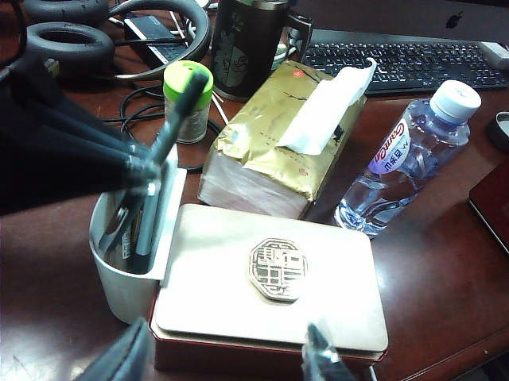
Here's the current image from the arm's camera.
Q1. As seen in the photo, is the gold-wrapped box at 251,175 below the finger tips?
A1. no

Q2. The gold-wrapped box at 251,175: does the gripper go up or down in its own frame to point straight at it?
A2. down

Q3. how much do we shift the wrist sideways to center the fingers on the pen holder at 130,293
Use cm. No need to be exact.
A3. left by 8

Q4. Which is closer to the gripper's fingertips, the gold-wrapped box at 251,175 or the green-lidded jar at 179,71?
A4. gold-wrapped box

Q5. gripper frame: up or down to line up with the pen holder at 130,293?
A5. down

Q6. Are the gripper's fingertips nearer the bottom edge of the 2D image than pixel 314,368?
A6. no

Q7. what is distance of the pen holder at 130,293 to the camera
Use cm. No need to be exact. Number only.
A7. 24

